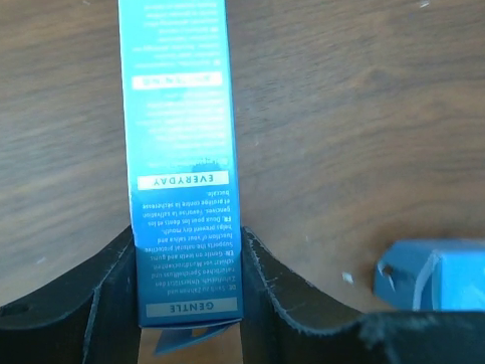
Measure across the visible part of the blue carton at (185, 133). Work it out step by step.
Real size ≈ 3.3 cm
Edge pixels: (127, 137), (233, 130)
Apparent size = sqrt((233 - 127)^2 + (137 - 130)^2) = 106 px
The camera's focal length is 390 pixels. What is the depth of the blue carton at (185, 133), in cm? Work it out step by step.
Depth = focal length * real size / apparent size = 390 * 3.3 / 106 = 12.1 cm
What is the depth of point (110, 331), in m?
0.087
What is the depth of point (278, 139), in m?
0.188
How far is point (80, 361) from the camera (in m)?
0.067
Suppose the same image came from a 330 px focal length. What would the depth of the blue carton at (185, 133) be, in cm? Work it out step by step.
Depth = focal length * real size / apparent size = 330 * 3.3 / 106 = 10.3 cm
